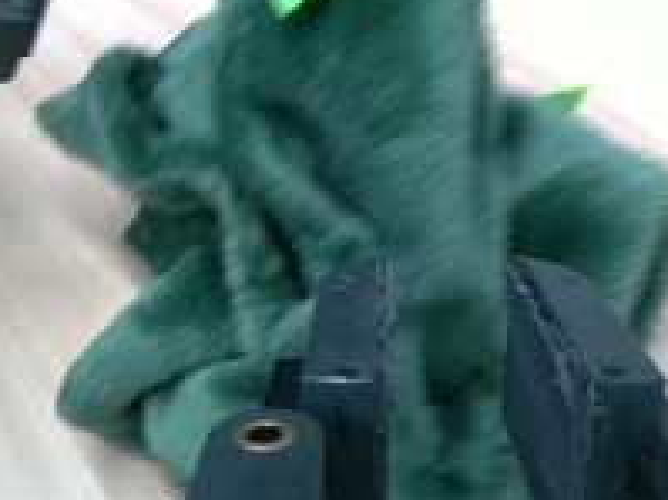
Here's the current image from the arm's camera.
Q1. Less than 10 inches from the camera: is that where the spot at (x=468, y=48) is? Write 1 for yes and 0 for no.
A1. 1

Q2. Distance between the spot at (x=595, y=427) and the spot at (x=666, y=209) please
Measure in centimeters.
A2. 8.8 centimeters.

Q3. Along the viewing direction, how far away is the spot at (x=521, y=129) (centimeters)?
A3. 15.5 centimeters.

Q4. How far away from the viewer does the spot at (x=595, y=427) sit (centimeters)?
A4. 7.2 centimeters.

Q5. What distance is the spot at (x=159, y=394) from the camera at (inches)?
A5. 6.5 inches.

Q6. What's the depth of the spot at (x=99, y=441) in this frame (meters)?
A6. 0.200 meters.

